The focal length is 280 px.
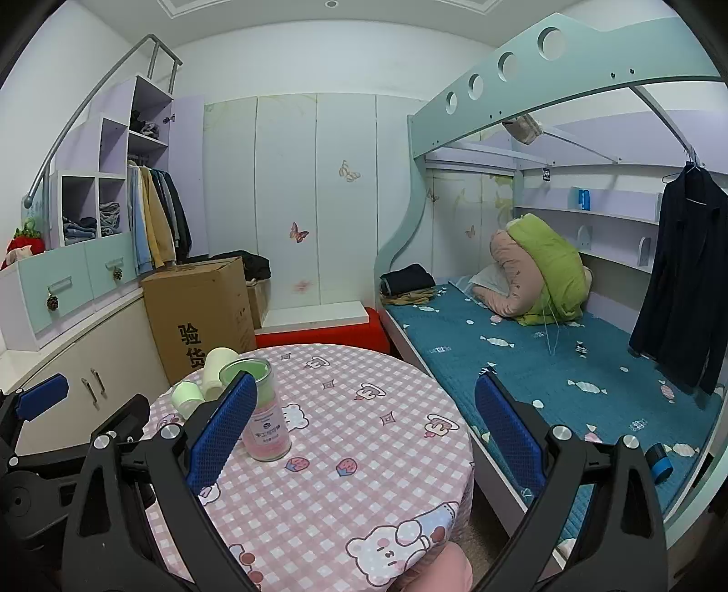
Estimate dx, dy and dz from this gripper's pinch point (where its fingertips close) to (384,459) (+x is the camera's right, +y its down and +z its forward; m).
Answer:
(0.026, 0.180, 0.198)

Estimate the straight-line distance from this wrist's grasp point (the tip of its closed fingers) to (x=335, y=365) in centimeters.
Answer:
45.9

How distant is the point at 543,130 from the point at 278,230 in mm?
1585

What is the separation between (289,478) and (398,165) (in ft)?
6.030

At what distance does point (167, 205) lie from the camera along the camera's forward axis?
1.261m

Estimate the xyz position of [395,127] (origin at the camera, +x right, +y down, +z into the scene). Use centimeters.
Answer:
(20.7, -113.5, 164.8)

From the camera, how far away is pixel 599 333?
1.100 metres

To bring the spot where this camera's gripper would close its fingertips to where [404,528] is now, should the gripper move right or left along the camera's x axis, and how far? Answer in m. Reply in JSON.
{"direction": "right", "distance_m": 0.042}

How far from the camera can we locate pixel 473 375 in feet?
3.171

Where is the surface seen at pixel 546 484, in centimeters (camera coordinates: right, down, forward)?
(4.6, 4.8, 4.8)

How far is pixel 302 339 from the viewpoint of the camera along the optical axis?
5.127 feet

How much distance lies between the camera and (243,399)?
0.319ft

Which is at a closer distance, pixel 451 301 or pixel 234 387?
pixel 234 387

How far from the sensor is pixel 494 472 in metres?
0.558

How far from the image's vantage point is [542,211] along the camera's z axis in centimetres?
165.0

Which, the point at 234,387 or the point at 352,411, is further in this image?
the point at 352,411

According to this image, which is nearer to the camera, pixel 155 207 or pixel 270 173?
pixel 155 207

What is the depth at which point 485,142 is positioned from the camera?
5.746 feet

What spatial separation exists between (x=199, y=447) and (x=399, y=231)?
6.123 ft

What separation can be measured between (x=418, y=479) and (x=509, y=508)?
434 millimetres

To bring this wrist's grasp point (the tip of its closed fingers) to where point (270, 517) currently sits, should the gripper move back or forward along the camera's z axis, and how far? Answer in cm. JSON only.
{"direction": "forward", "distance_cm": 10.6}

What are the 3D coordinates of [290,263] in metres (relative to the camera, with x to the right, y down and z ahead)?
(-0.487, -0.214, 1.792)

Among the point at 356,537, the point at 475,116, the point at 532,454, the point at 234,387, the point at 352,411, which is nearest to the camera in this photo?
the point at 532,454

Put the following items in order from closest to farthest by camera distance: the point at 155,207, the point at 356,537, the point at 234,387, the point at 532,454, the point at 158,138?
the point at 532,454 → the point at 234,387 → the point at 356,537 → the point at 155,207 → the point at 158,138

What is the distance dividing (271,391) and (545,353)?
3.804ft

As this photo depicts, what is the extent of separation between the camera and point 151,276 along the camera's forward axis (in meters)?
1.023

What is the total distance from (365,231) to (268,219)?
64.0cm
